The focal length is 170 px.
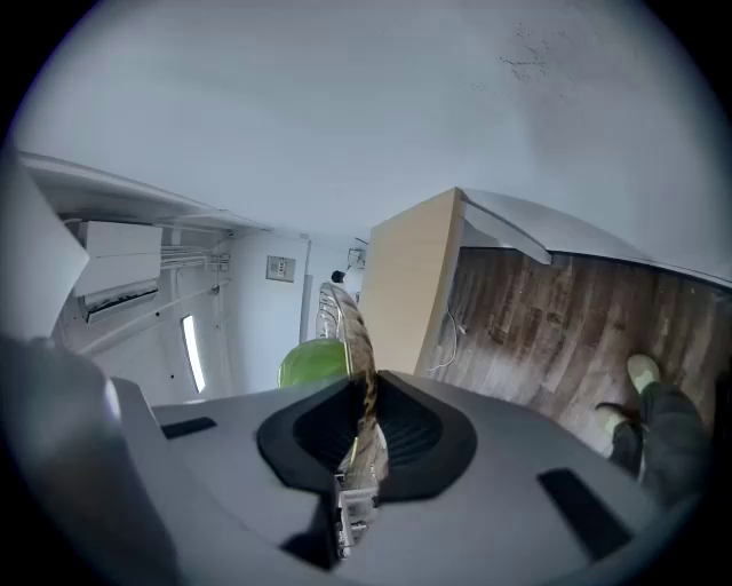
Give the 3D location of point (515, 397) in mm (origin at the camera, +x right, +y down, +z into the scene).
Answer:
(885, 648, 774)

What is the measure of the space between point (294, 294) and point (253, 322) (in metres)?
1.08

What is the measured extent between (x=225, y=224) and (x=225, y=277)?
1007 mm

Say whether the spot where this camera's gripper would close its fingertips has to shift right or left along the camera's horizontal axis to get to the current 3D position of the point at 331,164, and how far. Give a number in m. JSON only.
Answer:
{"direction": "left", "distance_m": 0.107}

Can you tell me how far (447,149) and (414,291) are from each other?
43.7 cm

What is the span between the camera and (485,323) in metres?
1.09

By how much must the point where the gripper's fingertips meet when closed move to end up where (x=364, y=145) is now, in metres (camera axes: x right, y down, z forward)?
(-0.008, -0.383, 0.214)

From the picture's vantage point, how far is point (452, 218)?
0.44m

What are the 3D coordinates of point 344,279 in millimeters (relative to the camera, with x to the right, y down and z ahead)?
(-383, -181, 2508)

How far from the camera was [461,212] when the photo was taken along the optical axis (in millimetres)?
449

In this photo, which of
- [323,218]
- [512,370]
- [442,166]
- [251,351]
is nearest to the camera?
[442,166]

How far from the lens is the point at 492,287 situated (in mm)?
1062

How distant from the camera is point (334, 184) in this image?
0.58 metres

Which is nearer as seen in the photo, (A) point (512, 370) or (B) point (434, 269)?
(B) point (434, 269)

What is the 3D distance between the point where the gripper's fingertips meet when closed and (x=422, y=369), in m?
0.52

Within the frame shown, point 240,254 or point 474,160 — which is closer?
point 474,160

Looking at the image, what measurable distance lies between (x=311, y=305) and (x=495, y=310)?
3.15 meters

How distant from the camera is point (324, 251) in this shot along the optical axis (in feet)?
10.53

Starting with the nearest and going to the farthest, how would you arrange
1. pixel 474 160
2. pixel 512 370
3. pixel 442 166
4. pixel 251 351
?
pixel 474 160 < pixel 442 166 < pixel 512 370 < pixel 251 351

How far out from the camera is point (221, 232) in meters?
2.35

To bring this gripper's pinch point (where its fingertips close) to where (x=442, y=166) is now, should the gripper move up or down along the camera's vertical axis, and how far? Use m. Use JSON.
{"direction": "up", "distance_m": 0.355}

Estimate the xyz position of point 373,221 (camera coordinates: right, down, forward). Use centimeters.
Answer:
(1.7, -48.8, 114.1)

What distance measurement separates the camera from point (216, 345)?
8.574 feet

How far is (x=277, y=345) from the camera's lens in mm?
3359

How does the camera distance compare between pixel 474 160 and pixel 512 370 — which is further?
pixel 512 370

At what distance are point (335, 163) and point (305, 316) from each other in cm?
336.2

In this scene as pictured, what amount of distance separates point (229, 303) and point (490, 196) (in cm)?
410.8
